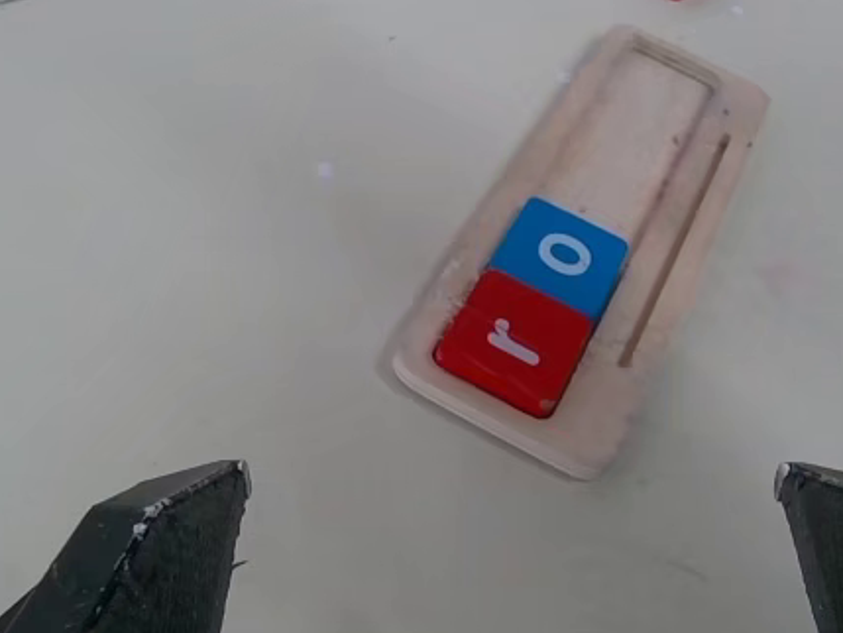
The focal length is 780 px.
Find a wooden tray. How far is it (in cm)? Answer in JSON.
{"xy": [643, 144], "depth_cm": 24.9}
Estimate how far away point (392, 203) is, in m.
0.22
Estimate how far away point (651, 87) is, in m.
0.26
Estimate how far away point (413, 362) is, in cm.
18.8
